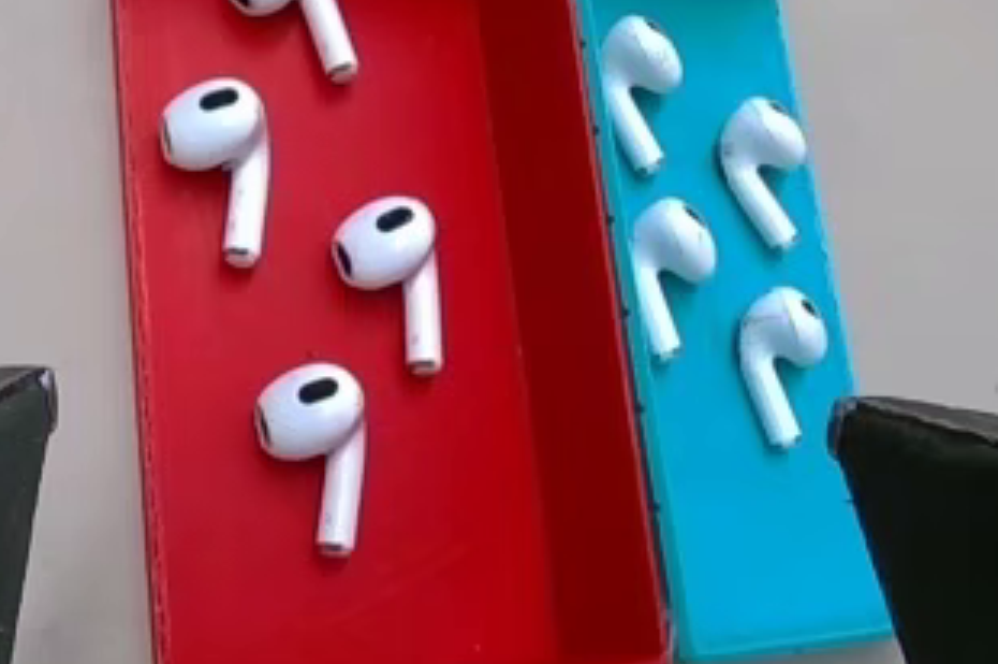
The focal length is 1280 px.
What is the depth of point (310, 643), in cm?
19.7
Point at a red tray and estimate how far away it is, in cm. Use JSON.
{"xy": [500, 568], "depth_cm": 21.2}
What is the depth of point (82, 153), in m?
0.207
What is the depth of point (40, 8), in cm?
21.1
